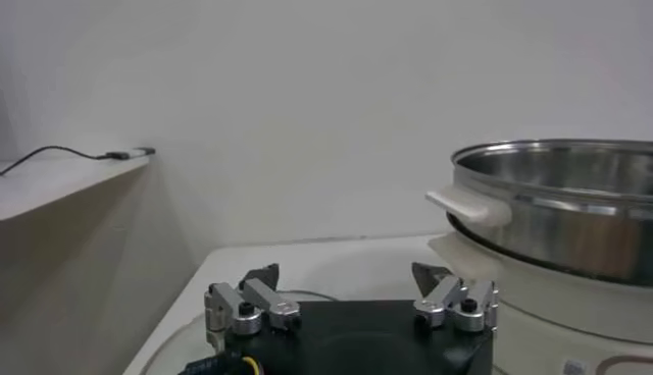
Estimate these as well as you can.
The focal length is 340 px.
Question: From where this photo was taken, how far away is the steamer located at (571, 205)? A rough figure will do. Tell me briefly.
Answer: Approximately 264 mm.

Question: Report the depth value at the spot at pixel (281, 81). A rough figure will do. Tell me briefly.
Answer: Approximately 630 mm.

Question: Range to the spot at pixel (26, 144)? A rough figure will do. Answer in a sentence.
Answer: I'd say 658 mm.

Question: Tell me the distance from the viewpoint to the spot at pixel (481, 77). A rough figure will do. Answer in a sentence.
Answer: It's 631 mm away.

Question: Find out if the spot at pixel (92, 27) is farther than 300 mm from the camera
Return a boolean.
Answer: true

